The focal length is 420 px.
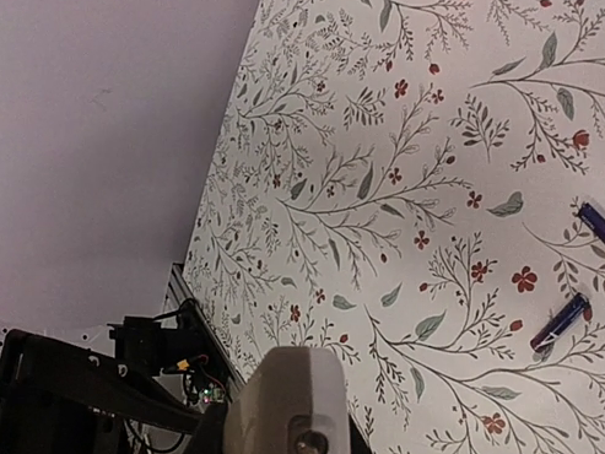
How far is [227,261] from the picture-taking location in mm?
594

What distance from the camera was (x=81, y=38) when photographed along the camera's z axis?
564 mm

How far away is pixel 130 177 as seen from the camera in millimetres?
694

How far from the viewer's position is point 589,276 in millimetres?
203

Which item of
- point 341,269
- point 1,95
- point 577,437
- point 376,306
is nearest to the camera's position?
point 577,437

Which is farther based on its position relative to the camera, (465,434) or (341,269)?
(341,269)

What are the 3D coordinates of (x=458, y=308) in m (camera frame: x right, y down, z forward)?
(0.110, 0.058, 0.279)

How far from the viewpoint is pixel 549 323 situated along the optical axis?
214mm

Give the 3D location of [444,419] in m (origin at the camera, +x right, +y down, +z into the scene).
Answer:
(0.103, 0.138, 0.269)

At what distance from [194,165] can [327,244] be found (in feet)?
1.38

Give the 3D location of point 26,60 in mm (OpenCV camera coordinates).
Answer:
(-438, -263, 529)

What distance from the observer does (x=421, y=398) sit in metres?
0.29

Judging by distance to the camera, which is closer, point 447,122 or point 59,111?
point 447,122

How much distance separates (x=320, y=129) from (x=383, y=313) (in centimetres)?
21.2

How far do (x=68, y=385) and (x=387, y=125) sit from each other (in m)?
0.32

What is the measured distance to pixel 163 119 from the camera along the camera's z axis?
68.7 centimetres

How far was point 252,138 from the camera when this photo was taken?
582mm

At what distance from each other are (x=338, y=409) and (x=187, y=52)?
0.71 meters

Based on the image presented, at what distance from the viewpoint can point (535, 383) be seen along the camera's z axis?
0.22 metres

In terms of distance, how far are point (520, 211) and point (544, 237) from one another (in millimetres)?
24

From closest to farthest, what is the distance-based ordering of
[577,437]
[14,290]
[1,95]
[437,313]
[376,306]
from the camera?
1. [577,437]
2. [437,313]
3. [376,306]
4. [1,95]
5. [14,290]

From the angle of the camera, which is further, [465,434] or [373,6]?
[373,6]
